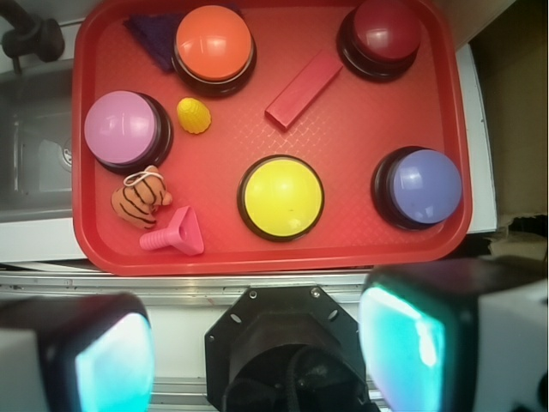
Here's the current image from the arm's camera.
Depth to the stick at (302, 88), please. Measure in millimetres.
287 millimetres.

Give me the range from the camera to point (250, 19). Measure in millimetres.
300 millimetres.

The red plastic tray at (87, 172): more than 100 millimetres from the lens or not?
Yes.

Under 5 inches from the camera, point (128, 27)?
No.

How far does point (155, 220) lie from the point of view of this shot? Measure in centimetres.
27.9 centimetres.

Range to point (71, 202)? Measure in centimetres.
29.1 centimetres.

